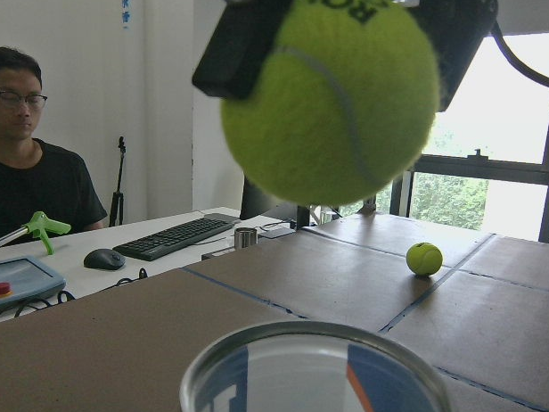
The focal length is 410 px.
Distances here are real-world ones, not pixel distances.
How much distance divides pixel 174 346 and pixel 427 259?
0.508 metres

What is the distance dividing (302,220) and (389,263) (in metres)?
0.454

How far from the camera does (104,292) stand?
67.8cm

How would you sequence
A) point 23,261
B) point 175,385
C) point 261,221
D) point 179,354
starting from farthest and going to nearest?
point 261,221, point 23,261, point 179,354, point 175,385

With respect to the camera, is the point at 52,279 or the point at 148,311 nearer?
the point at 148,311

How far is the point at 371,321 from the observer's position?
2.026 ft

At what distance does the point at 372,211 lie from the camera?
1.402 meters

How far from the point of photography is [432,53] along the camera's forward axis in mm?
187

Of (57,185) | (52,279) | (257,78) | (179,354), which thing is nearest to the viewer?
(257,78)

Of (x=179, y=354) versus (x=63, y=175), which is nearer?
(x=179, y=354)

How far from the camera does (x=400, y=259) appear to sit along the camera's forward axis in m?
0.924

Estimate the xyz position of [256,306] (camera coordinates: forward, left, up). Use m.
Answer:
(0.650, 0.029, -0.158)

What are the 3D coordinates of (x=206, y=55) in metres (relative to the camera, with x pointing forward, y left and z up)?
(0.202, 0.033, 0.073)

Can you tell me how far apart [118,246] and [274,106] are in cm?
111.5

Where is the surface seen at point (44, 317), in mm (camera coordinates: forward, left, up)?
(584, 325, -158)

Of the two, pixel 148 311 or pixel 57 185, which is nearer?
pixel 148 311

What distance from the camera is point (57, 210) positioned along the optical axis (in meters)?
1.394

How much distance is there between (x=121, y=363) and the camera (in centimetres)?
48.4

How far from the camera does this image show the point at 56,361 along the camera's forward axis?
1.583 feet

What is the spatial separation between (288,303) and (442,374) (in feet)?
0.840

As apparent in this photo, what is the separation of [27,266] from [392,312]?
2.751 ft

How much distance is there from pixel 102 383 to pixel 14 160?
114.1cm

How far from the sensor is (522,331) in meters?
0.605
